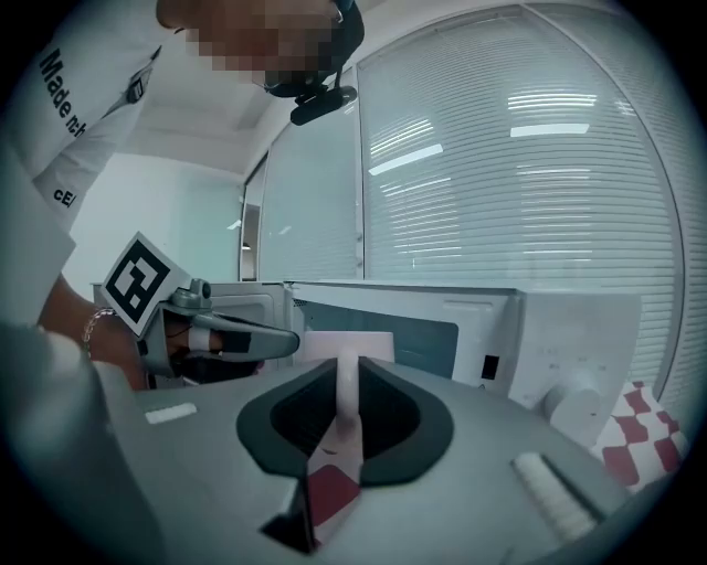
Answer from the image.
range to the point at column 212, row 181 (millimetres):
1912
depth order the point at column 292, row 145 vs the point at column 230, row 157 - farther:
point at column 230, row 157
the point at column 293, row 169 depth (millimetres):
1139
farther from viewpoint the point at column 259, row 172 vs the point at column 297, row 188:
point at column 259, row 172
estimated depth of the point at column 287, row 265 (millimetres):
1140
